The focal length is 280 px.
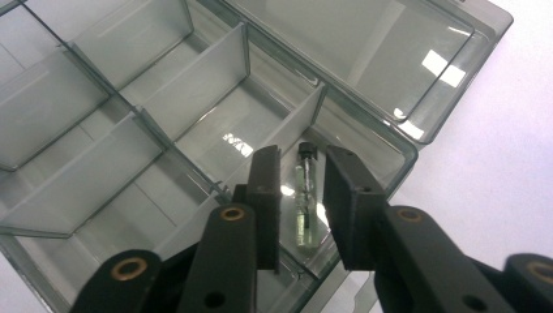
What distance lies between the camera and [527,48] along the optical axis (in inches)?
7.17

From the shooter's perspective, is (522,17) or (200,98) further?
(522,17)

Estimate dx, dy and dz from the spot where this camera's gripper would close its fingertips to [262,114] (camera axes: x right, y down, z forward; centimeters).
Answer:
(-1.6, -3.0, 4.8)

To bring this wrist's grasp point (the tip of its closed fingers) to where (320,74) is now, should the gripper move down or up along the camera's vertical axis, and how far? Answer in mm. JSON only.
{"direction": "up", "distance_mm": 42}

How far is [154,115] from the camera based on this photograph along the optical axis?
0.410 ft

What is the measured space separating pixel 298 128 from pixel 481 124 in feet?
0.367

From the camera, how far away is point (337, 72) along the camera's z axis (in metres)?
0.172

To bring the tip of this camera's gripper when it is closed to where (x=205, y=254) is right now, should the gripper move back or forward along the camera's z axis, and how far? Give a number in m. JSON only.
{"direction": "back", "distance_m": 0.057}

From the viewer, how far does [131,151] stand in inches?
5.07

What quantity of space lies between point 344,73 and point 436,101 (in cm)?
5.6

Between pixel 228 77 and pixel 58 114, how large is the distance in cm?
8.8

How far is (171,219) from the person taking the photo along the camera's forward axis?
0.140m

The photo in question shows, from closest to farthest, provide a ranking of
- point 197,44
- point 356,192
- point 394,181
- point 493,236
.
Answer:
point 356,192
point 394,181
point 493,236
point 197,44

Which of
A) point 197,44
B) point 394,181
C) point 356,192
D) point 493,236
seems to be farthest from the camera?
point 197,44

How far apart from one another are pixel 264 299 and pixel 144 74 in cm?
14.0

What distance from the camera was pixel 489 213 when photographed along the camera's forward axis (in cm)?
14.7

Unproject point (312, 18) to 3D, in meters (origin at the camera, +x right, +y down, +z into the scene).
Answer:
(0.024, -0.090, 0.185)

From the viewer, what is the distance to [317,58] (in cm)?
17.5

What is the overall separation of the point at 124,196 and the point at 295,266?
0.092 m

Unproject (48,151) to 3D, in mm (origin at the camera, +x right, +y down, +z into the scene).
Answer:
(-121, -2, 150)

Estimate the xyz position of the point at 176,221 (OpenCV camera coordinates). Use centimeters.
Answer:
(-4.9, 3.2, 14.0)

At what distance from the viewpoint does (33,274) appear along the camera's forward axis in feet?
0.432

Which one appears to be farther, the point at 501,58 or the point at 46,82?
the point at 501,58

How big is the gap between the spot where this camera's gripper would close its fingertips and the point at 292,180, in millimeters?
32

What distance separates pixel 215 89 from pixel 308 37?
0.238ft

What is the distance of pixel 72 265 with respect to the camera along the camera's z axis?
5.23 inches

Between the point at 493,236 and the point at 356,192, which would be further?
the point at 493,236
